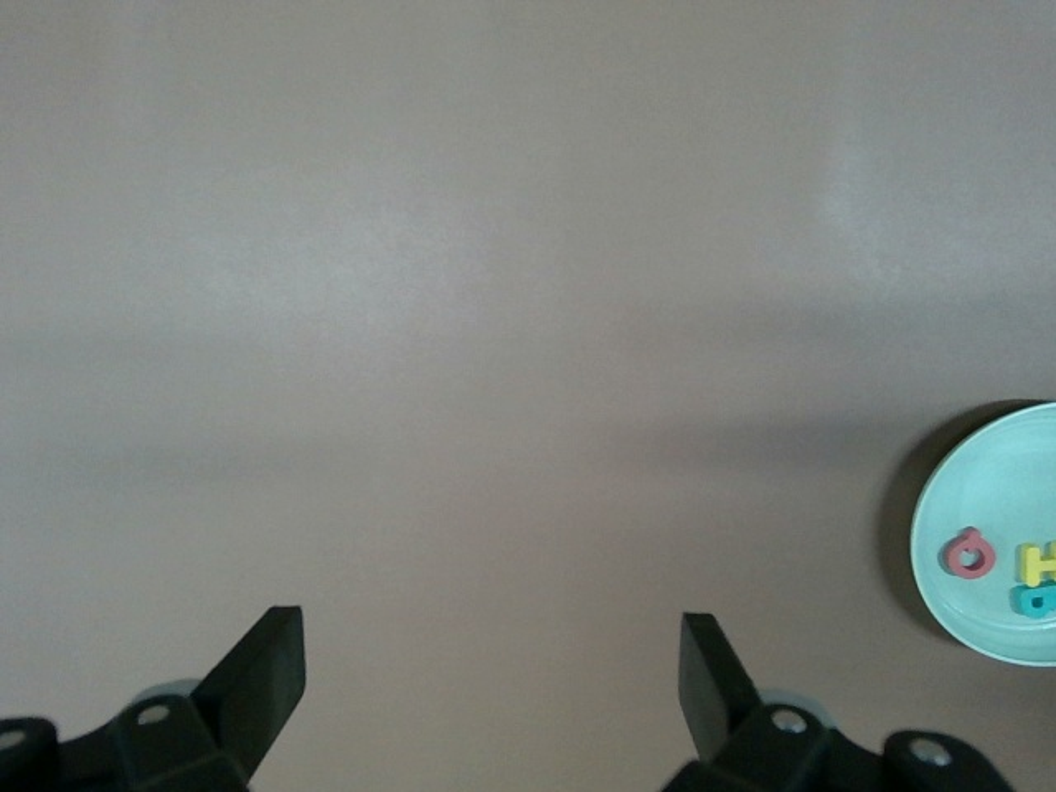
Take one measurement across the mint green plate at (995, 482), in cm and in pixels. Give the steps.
Physical size ≈ 16.8 cm
Opposite edges: (983, 428), (983, 652)
Size in pixels = 652 - 428 = 224 px
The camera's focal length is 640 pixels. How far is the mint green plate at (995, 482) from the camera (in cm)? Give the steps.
Distance = focal length · physical size / size in pixels = 640 · 16.8 / 224 = 48.0 cm
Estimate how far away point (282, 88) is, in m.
0.458
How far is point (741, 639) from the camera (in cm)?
50.6
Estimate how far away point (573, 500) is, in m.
0.496
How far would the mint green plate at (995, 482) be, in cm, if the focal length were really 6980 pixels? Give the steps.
Distance = focal length · physical size / size in pixels = 6980 · 16.8 / 224 = 523.5 cm
